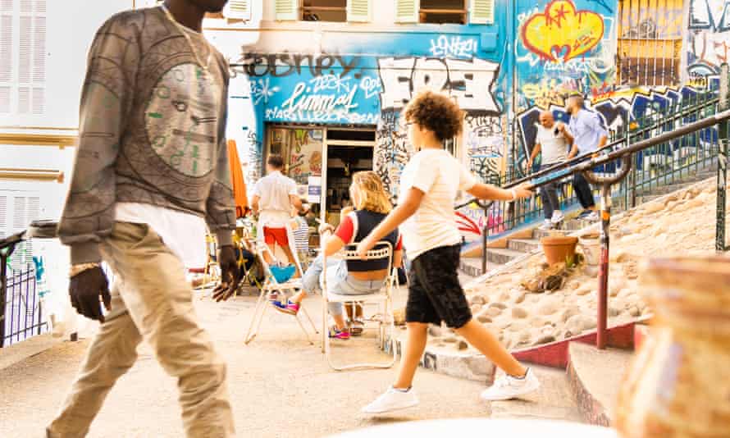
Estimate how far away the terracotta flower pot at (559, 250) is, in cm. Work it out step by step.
Endpoints: (540, 241), (578, 241)
Physical size: about 34.8 cm
Apparent size = 578 - 540 = 38 px
Focal length: about 720 px
Distance from the camera = focal length * physical size / apparent size = 720 * 34.8 / 38 = 659.4 cm
